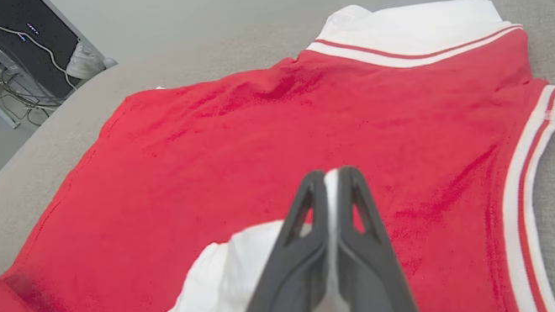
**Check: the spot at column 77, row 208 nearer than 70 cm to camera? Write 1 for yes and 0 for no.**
1

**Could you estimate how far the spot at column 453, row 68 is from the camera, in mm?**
Estimated at 254 mm.

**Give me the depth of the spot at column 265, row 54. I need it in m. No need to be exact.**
0.43 m, roughly.

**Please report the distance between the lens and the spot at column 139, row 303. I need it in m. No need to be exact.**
That's 0.28 m.

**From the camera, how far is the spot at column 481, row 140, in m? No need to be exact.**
0.21 m, roughly.

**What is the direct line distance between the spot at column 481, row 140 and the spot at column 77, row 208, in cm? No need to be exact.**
I'd say 34 cm.

